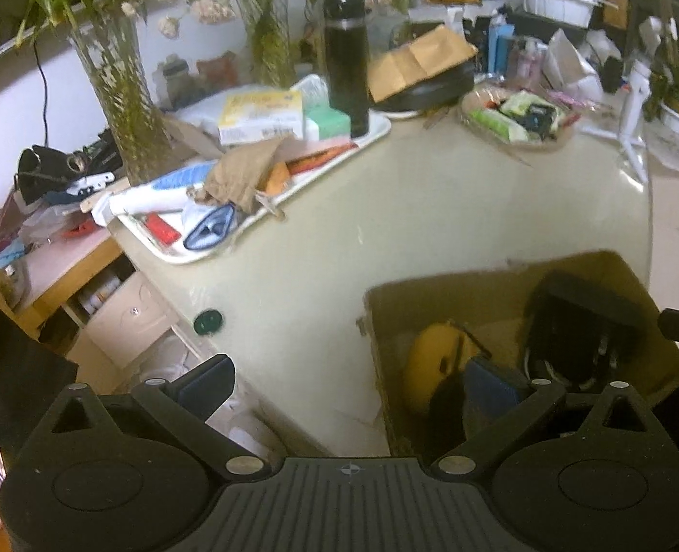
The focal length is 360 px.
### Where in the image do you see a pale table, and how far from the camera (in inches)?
[401, 206], 17.3 inches

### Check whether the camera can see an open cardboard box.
Yes

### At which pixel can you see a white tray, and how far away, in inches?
[377, 130], 22.4 inches

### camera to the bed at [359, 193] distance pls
I don't see the bed anywhere in the frame.

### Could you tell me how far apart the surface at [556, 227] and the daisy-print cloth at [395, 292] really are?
I don't see a daisy-print cloth.

